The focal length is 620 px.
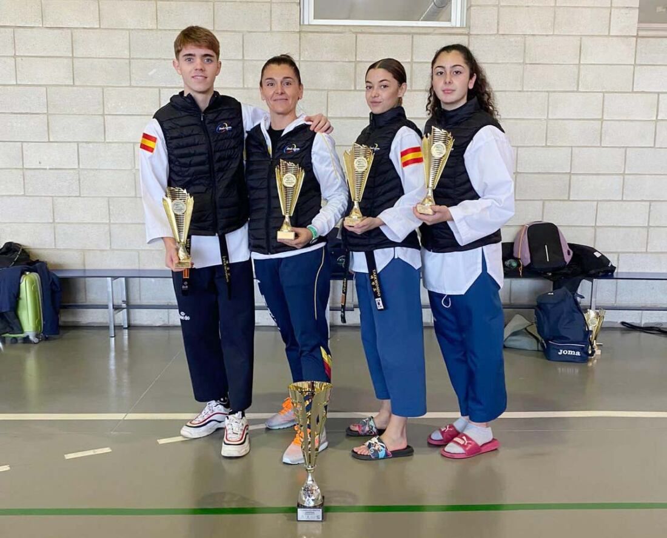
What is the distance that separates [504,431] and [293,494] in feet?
3.51

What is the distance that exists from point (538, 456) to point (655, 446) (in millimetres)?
528

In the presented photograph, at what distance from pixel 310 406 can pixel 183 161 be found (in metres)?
1.07

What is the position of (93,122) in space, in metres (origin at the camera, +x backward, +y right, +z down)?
(-4.48, -1.74, -1.06)

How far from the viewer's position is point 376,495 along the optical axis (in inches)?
84.5

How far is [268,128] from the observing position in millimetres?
2461

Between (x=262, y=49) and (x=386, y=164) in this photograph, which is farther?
(x=262, y=49)

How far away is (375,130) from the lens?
93.7 inches

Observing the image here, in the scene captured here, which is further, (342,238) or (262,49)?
(262,49)

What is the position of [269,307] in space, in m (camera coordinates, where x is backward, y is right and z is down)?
(-2.54, -0.26, 0.16)

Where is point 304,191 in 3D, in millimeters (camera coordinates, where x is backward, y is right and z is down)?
(-2426, -113, -304)

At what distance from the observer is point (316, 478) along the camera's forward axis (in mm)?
2271

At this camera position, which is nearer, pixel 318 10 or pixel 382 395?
pixel 382 395

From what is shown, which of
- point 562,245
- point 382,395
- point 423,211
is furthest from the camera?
point 562,245

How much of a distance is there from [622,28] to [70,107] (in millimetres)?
4016

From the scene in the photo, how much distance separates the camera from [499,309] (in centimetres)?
237

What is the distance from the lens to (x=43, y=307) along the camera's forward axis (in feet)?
13.9

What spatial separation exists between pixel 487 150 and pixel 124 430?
1.92m

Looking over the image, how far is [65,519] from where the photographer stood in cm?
200

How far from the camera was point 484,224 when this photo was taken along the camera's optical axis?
2.24 m

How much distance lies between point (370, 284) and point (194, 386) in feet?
3.00

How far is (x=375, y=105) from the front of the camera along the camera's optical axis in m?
2.34

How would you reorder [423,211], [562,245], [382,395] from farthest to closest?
[562,245]
[382,395]
[423,211]
